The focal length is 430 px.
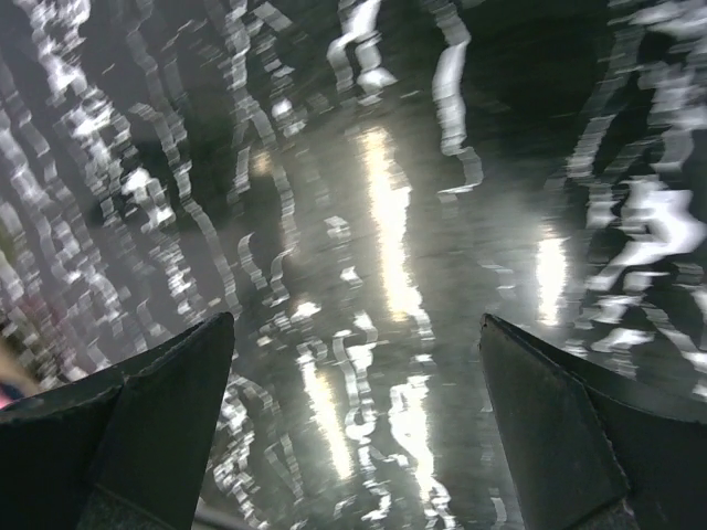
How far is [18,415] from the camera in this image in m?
0.067

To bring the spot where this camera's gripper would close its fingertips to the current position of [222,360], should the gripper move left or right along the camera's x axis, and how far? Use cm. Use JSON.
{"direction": "left", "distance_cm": 4.2}

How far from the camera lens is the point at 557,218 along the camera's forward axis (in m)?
0.208

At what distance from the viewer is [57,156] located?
33.1cm

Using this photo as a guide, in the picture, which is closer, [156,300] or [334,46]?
[334,46]

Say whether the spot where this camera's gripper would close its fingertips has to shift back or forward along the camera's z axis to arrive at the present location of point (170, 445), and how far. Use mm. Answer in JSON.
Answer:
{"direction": "back", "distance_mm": 48}

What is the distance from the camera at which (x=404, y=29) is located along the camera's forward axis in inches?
7.77

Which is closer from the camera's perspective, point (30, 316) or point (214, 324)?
point (214, 324)

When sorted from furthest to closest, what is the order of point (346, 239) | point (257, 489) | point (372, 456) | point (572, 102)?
1. point (257, 489)
2. point (372, 456)
3. point (346, 239)
4. point (572, 102)

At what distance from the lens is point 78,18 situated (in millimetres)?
266

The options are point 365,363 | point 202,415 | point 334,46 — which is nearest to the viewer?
point 202,415

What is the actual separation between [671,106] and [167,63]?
10.22 inches

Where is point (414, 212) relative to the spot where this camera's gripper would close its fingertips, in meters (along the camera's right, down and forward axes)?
(0.033, -0.051, 0.087)

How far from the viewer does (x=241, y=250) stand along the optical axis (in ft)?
0.980

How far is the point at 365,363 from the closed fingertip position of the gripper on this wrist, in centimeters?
15.9

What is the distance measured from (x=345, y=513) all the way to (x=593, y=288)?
0.310 metres

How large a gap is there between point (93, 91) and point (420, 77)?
226 millimetres

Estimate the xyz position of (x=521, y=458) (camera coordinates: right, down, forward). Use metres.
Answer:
(0.043, 0.049, 0.111)

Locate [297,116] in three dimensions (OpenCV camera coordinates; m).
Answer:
(-0.033, -0.084, 0.238)

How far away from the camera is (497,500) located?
0.310 m

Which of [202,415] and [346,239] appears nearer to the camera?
[202,415]

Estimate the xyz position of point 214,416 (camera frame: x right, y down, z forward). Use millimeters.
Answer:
(-44, 45, 132)

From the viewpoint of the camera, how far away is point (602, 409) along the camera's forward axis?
75 millimetres

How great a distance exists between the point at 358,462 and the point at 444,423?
0.097m

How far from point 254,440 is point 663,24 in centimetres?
40.5

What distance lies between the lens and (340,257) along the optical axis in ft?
0.882

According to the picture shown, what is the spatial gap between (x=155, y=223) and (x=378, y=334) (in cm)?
18.5
